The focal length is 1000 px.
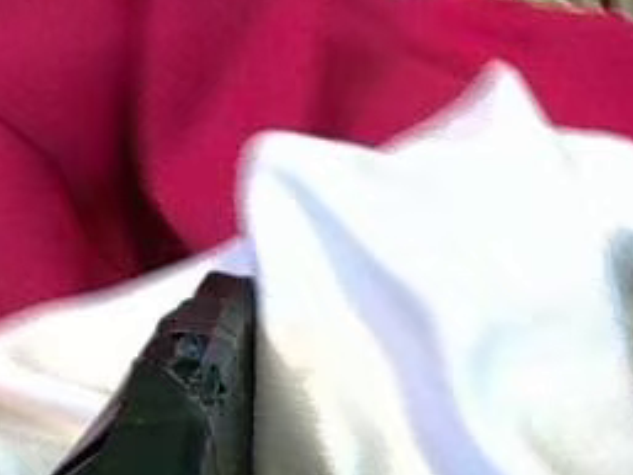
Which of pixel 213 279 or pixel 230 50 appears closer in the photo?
pixel 213 279

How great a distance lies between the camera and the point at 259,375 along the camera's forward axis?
0.10m

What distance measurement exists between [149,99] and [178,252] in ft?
0.07

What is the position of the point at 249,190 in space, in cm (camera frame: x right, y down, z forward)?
(-0.7, -0.5, 10.7)

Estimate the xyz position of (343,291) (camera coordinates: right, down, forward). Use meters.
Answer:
(0.003, 0.005, 0.102)

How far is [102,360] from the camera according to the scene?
0.11 meters

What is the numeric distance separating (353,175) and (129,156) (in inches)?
1.79

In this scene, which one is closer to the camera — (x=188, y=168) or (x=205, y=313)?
(x=205, y=313)

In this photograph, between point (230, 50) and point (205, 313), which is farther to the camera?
point (230, 50)

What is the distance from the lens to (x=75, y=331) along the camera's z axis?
109 mm

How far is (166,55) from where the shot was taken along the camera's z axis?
0.14 m

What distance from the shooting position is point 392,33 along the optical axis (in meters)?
0.17

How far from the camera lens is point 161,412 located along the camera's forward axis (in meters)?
0.08

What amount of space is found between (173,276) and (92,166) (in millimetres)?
32

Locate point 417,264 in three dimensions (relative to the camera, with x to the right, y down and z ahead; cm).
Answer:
(1.0, 0.3, 10.1)

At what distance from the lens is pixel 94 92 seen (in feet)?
0.44

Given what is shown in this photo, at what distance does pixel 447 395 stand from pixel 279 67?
6.9 centimetres

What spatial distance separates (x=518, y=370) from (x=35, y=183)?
6.8 cm

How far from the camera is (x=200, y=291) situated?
0.10 meters

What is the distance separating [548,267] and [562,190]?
11mm

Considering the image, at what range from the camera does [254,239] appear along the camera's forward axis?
4.11 inches
